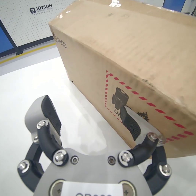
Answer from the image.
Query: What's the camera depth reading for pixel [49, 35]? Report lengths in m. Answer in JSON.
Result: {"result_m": 1.809}
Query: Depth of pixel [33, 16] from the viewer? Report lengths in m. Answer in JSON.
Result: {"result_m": 1.448}
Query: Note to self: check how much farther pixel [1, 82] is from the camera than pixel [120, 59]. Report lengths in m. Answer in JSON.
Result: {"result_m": 0.220}
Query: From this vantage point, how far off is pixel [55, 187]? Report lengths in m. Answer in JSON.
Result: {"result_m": 0.049}
